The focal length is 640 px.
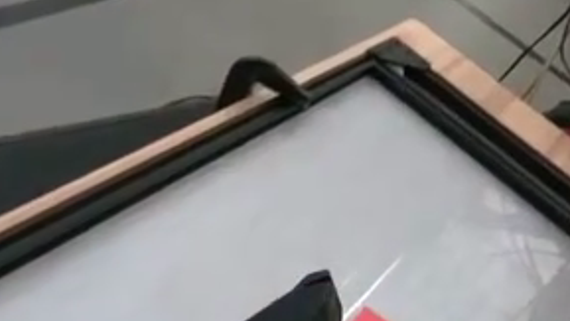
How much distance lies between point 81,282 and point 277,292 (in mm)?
135

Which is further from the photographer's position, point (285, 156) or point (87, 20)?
point (87, 20)

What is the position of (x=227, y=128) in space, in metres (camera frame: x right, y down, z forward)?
(-0.047, -0.027, 0.592)

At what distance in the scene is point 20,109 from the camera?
168.0cm

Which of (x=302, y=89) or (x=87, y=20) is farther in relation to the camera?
(x=87, y=20)

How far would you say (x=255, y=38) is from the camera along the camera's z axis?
2155 mm

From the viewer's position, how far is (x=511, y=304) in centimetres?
54.8

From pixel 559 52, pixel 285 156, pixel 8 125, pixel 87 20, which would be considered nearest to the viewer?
pixel 285 156

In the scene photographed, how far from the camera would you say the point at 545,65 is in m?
2.59

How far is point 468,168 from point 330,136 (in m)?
0.16

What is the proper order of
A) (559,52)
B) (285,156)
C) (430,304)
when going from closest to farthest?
(430,304) < (285,156) < (559,52)

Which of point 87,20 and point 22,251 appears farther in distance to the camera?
point 87,20

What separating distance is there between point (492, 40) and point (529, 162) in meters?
2.11

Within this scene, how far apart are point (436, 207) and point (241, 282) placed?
0.22 m

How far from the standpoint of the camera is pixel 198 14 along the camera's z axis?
2.16m

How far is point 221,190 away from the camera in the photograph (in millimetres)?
549

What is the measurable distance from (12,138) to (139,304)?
0.58 m

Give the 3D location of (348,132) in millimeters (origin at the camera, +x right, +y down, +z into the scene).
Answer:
(66, -27, 648)

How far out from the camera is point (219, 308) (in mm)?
472

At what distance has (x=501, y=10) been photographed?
9.433 ft

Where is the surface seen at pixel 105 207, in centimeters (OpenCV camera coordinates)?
(-12.6, 3.5, 49.7)

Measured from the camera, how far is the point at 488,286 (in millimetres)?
556

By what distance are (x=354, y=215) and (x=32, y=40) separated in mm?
1523
